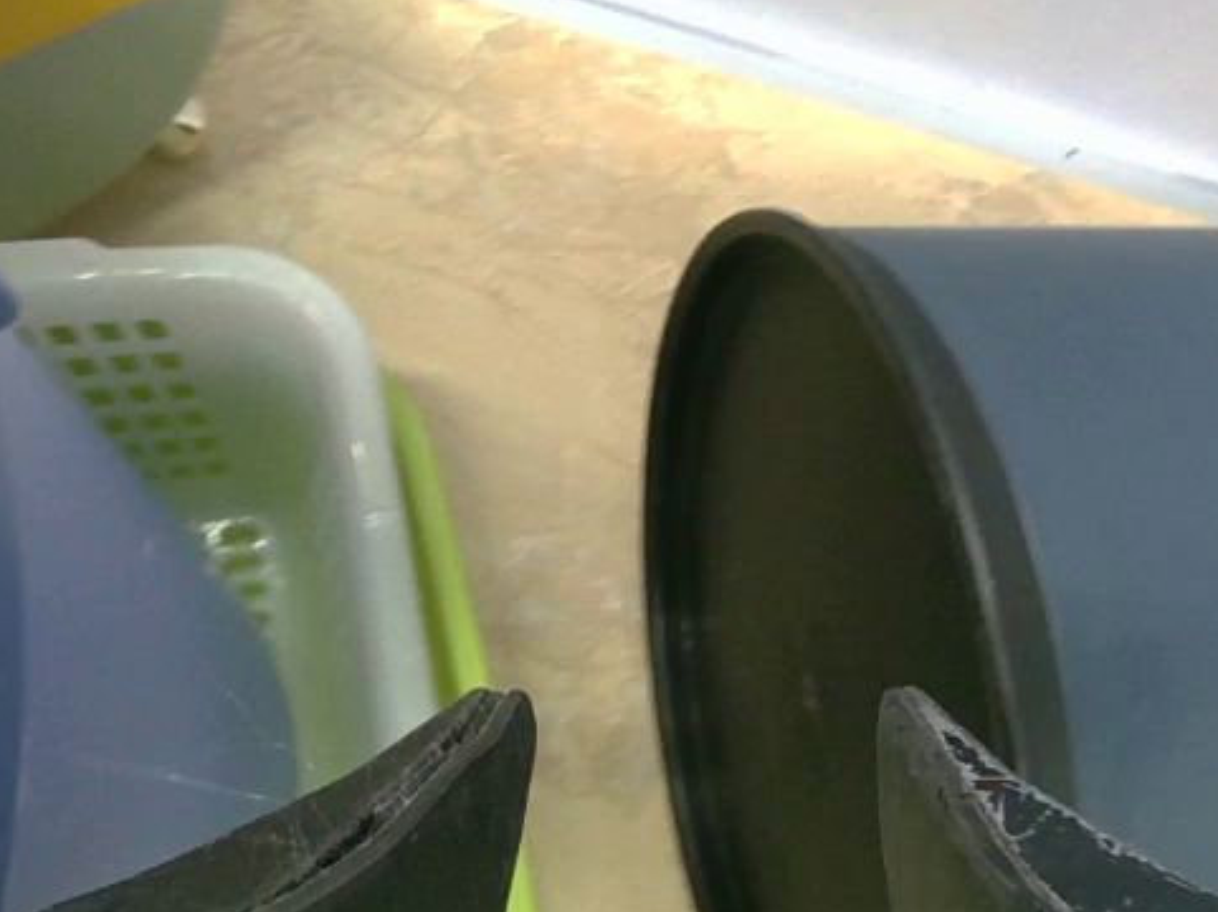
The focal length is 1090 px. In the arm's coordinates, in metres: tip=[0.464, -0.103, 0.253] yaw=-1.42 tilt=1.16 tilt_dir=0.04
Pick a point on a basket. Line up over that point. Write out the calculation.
Basket: at (208, 353)
Spot straight below the gripper: (564, 806)
Error right in the picture: about -0.107 m
Error up in the picture: about 0.111 m
Picture right, in the arm's axes = (cos(yaw), sin(yaw)) = (cos(-1.42), sin(-1.42)) = (0.150, -0.989)
Picture up, in the arm's axes = (-sin(yaw), cos(yaw)) = (0.989, 0.150)
Move = error right * picture right + error up * picture up = -0.107 * (0.150, -0.989) + 0.111 * (0.989, 0.150) = (0.094, 0.122) m
Goal = tip + move = (0.464, -0.103) + (0.094, 0.122) = (0.558, 0.019) m
Length of the move = sqrt(0.094^2 + 0.122^2) = 0.154 m
Lined up before the move (within 0.02 m)? 0.154 >= 0.02, so no
